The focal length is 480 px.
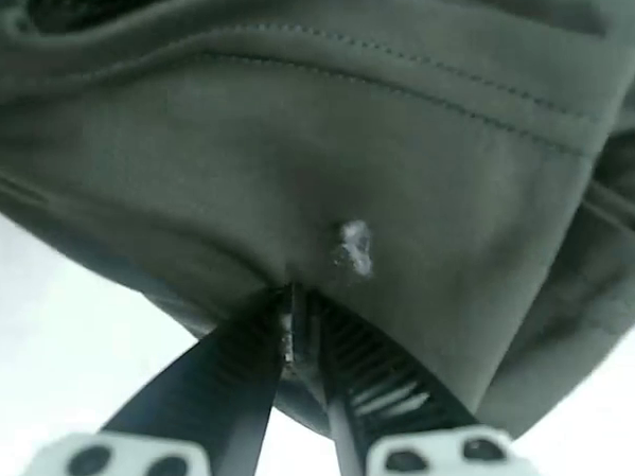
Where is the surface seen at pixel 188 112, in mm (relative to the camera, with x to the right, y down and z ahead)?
(-32, -31, 119)

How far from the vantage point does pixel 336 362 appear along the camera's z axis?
0.100m

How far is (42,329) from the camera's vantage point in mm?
128

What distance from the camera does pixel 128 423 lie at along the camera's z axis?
0.083m

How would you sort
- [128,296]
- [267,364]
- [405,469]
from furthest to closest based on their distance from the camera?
[128,296]
[267,364]
[405,469]

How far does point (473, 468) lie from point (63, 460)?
0.062 metres

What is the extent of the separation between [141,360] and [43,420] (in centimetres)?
3.7

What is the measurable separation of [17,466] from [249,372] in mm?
101

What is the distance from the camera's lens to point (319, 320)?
0.375ft

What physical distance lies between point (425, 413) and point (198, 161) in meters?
0.078

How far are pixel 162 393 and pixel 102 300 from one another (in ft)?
0.149

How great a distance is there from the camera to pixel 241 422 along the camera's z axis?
8.7 cm

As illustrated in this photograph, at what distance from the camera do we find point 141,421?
3.28 inches

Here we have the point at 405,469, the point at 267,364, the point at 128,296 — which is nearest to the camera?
the point at 405,469

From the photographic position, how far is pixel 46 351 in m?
0.130

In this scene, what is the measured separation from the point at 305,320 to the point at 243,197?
0.035m

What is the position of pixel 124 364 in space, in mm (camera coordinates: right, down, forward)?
(-52, 34, 131)

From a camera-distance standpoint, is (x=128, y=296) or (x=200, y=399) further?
(x=128, y=296)

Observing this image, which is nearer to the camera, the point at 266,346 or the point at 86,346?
the point at 266,346

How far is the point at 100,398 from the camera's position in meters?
0.135

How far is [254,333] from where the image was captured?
0.110m

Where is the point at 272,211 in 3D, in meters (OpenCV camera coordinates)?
(-0.011, -0.007, 0.123)

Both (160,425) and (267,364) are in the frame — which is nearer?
(160,425)
